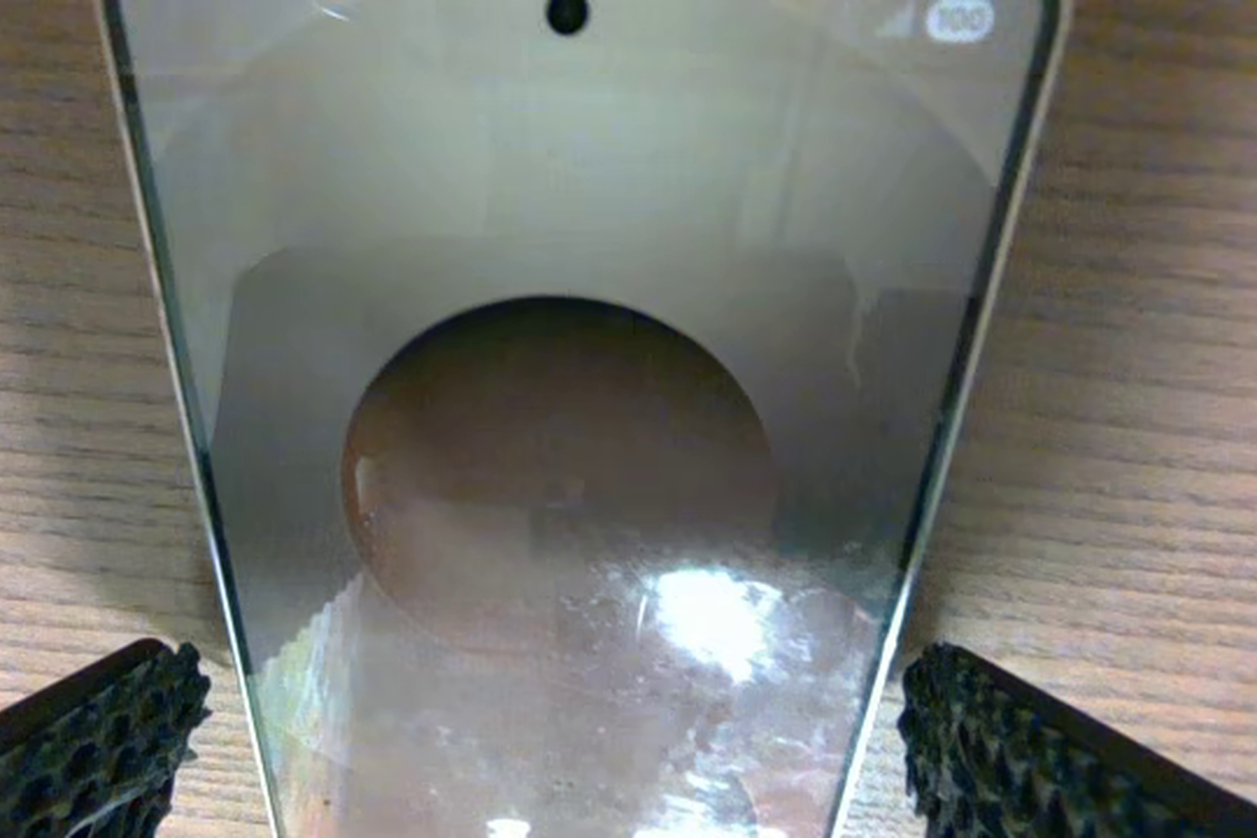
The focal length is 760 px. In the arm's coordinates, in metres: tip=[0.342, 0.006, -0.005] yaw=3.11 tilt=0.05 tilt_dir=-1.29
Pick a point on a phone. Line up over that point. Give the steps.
Phone: pixel (580, 240)
Spot straight below the gripper: (546, 676)
Error right in the image: about 0.002 m
Error up in the image: about 0.056 m
Image right, in the arm's axes = (cos(yaw), sin(yaw)) = (cos(3.11), sin(3.11)) = (-1.000, 0.032)
Image up, in the arm's axes = (-sin(yaw), cos(yaw)) = (-0.032, -1.000)
Move = error right * image right + error up * image up = 0.002 * (-1.000, 0.032) + 0.056 * (-0.032, -1.000) = (-0.004, -0.056) m
Target = tip + move = (0.342, 0.006) + (-0.004, -0.056) = (0.338, -0.050) m
Length of the move = sqrt((-0.004)^2 + (-0.056)^2) = 0.056 m
Lined up before the move (within 0.02 m)? 0.056 >= 0.02, so no
